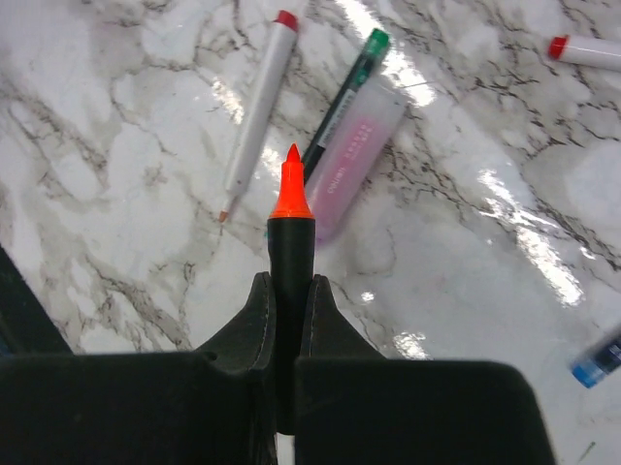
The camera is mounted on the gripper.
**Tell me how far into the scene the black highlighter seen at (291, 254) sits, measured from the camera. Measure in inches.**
5.0 in

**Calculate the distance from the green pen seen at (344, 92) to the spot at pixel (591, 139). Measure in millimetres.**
110 mm

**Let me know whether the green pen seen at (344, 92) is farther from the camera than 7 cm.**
yes

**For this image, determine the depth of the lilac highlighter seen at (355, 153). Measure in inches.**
7.0 in

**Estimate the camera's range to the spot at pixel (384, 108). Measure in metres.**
0.172 m

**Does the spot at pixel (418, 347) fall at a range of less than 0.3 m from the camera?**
yes

